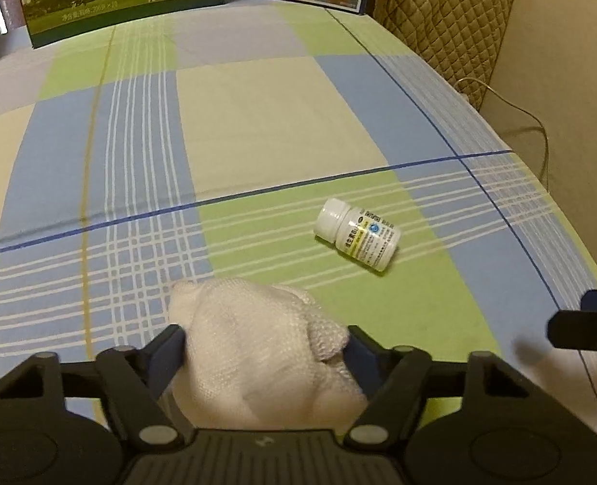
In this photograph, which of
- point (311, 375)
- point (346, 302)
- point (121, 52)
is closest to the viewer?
point (311, 375)

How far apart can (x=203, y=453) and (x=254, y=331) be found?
73 mm

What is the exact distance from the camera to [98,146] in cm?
23.9

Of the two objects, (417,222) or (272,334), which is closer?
(272,334)

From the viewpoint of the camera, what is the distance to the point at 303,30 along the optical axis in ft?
1.289

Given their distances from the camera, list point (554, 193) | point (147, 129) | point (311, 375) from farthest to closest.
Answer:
point (554, 193) → point (147, 129) → point (311, 375)

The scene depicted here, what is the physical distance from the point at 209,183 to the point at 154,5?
1.094 ft

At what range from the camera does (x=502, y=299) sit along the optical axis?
214 mm

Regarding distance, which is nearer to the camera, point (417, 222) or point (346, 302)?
point (346, 302)

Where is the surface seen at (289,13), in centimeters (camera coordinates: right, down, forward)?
(-0.7, -31.4, 42.2)

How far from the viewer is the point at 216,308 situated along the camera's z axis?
132 millimetres

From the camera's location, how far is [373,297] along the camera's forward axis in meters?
0.202

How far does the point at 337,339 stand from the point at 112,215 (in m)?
0.163

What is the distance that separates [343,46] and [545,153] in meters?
0.630

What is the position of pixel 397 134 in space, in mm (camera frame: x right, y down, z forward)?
(87, -93, 294)

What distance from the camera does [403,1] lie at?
537mm

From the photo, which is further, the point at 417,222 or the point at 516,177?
the point at 516,177

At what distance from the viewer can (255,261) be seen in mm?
205

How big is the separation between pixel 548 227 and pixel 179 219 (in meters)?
0.302

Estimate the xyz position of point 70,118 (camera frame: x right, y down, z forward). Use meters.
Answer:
(-0.197, -0.110, 0.254)

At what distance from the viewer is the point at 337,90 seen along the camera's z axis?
12.55 inches

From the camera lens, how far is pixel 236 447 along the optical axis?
0.184 feet

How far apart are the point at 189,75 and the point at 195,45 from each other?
6.9 centimetres
